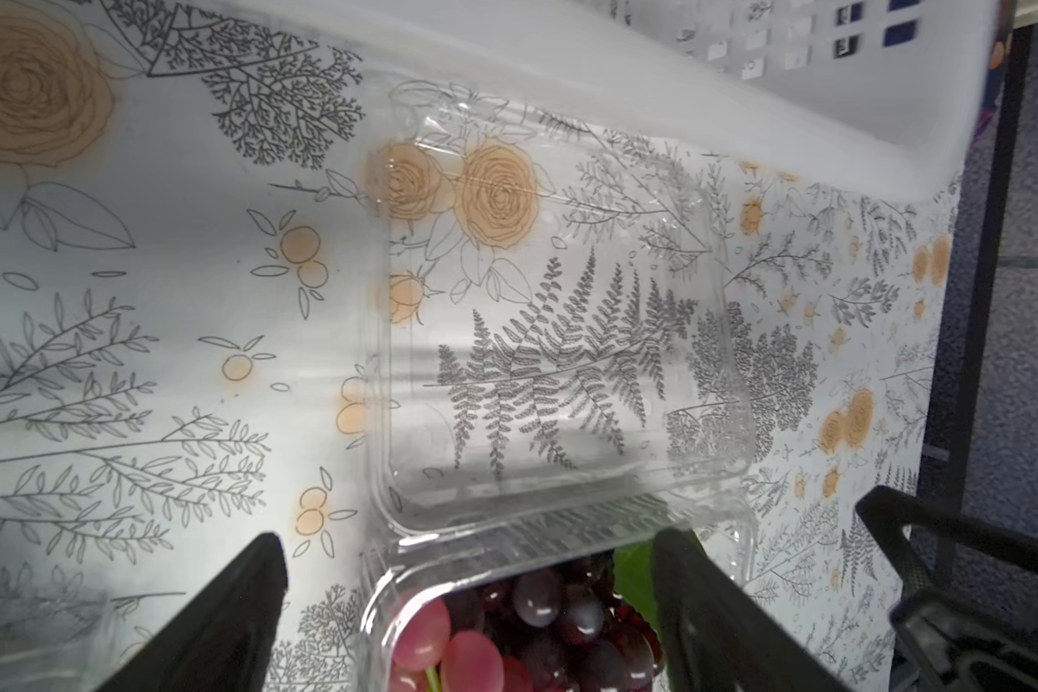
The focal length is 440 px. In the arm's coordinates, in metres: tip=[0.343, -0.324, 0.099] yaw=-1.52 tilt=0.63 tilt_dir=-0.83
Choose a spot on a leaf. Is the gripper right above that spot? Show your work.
Leaf: at (90, 229)
Spot straight below the gripper: (357, 429)
Offset right in the picture ~ -0.074 m
Offset up in the picture ~ 0.066 m
Picture right, in the arm's axes = (cos(yaw), sin(yaw)) = (cos(-1.52), sin(-1.52)) = (0.051, -0.999)
Picture up, in the arm's axes = (-sin(yaw), cos(yaw)) = (0.999, 0.051)
Move = offset right * picture right + offset up * picture up = -0.074 * (0.051, -0.999) + 0.066 * (0.999, 0.051) = (0.062, 0.077) m
Target = tip + move = (0.343, -0.324) + (0.062, 0.077) = (0.405, -0.247) m
Distance to move = sqrt(0.062**2 + 0.077**2) = 0.099 m
Lined up (within 0.02 m)? 0.099 >= 0.02, so no
